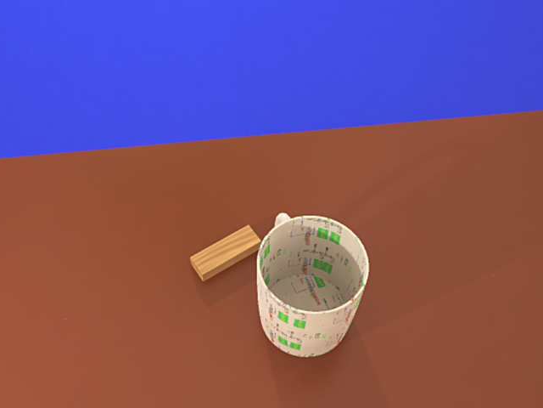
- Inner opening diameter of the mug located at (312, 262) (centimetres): 10
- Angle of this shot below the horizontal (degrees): 56
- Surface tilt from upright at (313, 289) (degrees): 90
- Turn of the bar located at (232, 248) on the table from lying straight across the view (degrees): 34
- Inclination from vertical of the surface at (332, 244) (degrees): 1
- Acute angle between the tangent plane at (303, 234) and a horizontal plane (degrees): 89
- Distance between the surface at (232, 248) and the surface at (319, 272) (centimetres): 10
